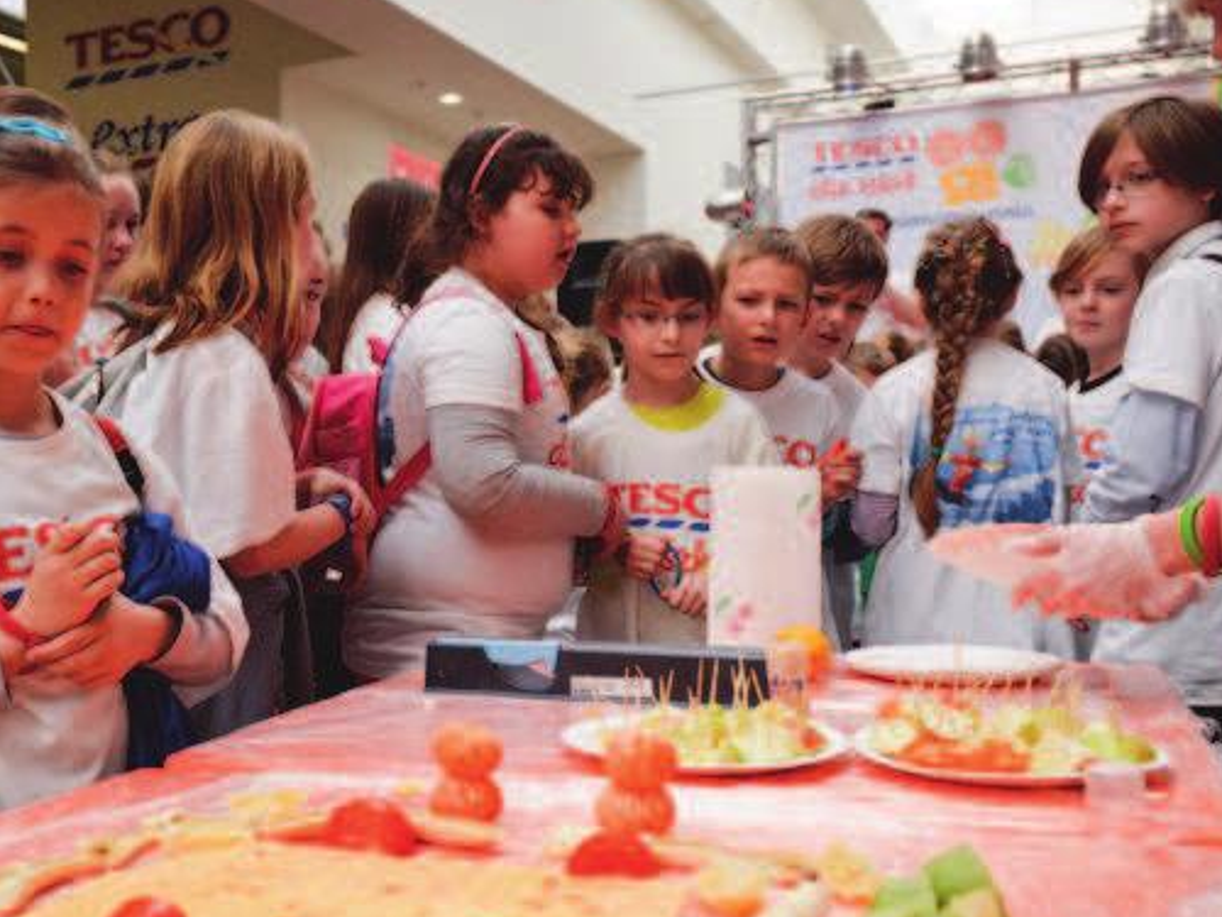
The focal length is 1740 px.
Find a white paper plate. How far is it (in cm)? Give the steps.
Pixel: (981, 773)
Opposite edges: (854, 747), (1169, 766)
Apparent size = sqrt((1169 - 854)^2 + (766 - 747)^2) = 316 px
Physical size: about 22.0 cm
Distance from the camera = focal length * physical size / apparent size = 1740 * 22.0 / 316 = 121.1 cm
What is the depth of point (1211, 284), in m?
1.754
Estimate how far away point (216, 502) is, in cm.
164.4
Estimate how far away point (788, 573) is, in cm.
162.5
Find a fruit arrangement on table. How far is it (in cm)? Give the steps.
Pixel: (1000, 734)
Opposite edges: (868, 727), (1157, 749)
Apparent size = sqrt((1157 - 868)^2 + (749 - 727)^2) = 290 px
Physical size: about 21.1 cm
Distance from the camera = focal length * physical size / apparent size = 1740 * 21.1 / 290 = 126.6 cm
